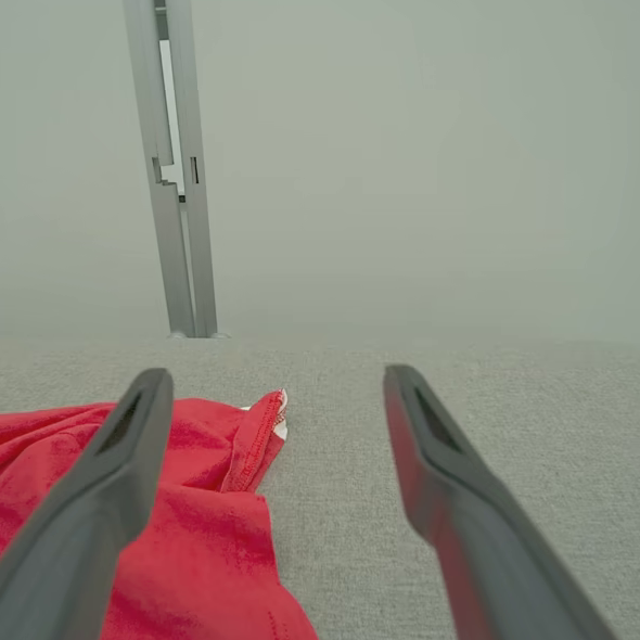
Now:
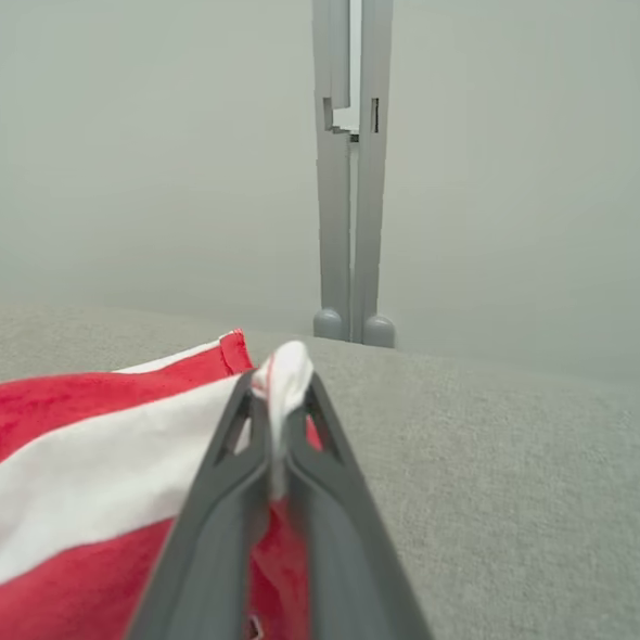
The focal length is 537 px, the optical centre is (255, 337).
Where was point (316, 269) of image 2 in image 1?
[161, 297]
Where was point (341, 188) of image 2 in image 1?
[174, 228]
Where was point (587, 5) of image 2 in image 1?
[331, 88]
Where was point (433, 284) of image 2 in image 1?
[256, 299]
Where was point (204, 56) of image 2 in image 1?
[45, 125]
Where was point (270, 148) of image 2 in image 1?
[111, 198]
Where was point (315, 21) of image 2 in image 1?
[138, 97]
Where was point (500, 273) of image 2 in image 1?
[304, 285]
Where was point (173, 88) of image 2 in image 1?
[18, 151]
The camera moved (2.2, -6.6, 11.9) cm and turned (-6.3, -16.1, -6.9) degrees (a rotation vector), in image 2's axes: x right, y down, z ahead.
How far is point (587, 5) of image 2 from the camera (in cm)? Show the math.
Same point in image 1: (331, 88)
Lens distortion: too large to triangulate
Depth by eye ≈ 45.9 cm
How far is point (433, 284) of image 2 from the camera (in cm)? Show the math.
Same point in image 1: (256, 299)
Lens distortion: small
Corrected for the turn = (256, 299) rotated by (6.3, 16.1, 6.9) degrees = (421, 246)
Parallax in y = 246 − 284 = -38 px
Pixels from centre = 246 − 337 = -91 px
Depth = (focal length × move down − pixels from centre × move ahead) / parallax = (537 × (-6.6) − (-91) × 11.9) / (-38) = (-3544.2 − (-1082.9)) / (-38) = -2461.3 / (-38) = 64.8 cm
